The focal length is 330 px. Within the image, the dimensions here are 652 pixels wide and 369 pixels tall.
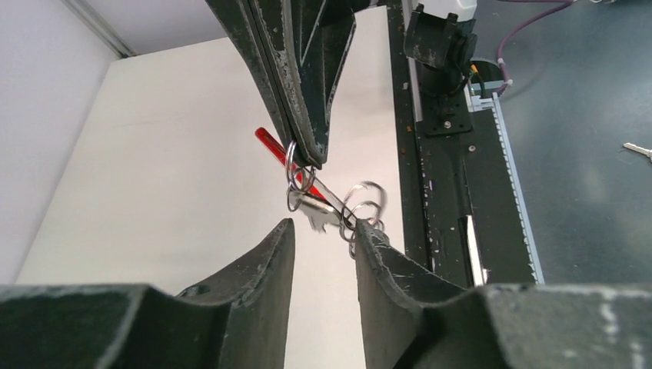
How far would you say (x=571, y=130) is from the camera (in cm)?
46.9

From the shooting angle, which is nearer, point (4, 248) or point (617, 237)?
point (617, 237)

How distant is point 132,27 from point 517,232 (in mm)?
950

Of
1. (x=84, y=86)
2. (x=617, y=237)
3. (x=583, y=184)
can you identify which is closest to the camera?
(x=617, y=237)

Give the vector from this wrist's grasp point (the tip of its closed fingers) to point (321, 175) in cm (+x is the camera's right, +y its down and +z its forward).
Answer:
(-0.8, -3.4, 39.4)

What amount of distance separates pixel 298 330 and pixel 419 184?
0.896 ft

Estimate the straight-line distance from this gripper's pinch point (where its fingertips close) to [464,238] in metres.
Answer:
0.349

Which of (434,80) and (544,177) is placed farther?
(434,80)

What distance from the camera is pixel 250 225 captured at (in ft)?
1.766

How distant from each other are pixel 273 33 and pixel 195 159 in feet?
1.862

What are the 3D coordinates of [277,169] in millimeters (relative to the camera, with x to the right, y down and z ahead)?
(-88, -28, 573)

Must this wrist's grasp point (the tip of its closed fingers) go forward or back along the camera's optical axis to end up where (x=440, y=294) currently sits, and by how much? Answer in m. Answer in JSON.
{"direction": "back", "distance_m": 0.080}

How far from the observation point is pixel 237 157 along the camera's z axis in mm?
608

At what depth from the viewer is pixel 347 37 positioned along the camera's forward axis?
156 mm

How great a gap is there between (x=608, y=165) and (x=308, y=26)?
48.8 centimetres

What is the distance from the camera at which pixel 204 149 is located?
636mm

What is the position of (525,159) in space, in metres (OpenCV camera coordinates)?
(0.281, -0.037, 0.467)

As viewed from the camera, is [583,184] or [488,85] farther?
[488,85]

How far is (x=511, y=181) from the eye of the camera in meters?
0.458

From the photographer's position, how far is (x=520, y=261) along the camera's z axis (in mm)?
411

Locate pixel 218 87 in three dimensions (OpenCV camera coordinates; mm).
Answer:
(-233, -210, 703)

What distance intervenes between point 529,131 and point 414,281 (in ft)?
1.643

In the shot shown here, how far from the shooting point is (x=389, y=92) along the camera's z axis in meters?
0.585

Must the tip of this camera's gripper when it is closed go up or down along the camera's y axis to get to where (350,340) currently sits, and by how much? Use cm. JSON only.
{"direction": "down", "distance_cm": 18.3}

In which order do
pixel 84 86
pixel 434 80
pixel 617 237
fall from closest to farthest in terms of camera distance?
1. pixel 617 237
2. pixel 434 80
3. pixel 84 86

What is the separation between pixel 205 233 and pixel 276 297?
0.494 metres

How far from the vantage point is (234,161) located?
60.5 cm
